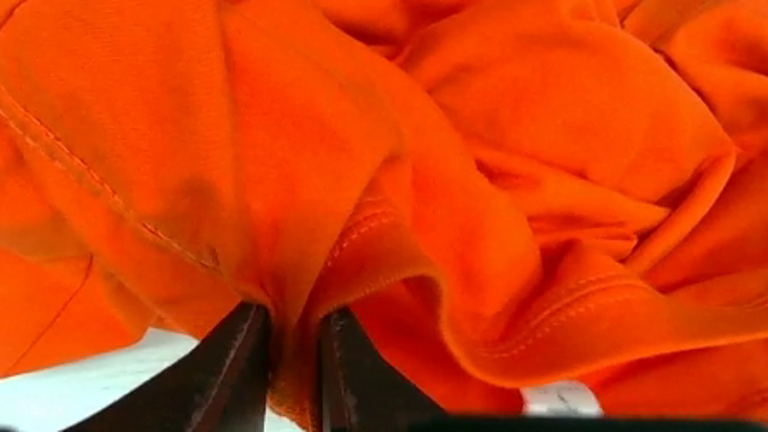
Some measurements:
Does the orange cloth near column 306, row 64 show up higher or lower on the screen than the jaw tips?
higher
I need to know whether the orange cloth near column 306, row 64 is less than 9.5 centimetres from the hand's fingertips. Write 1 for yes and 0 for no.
1
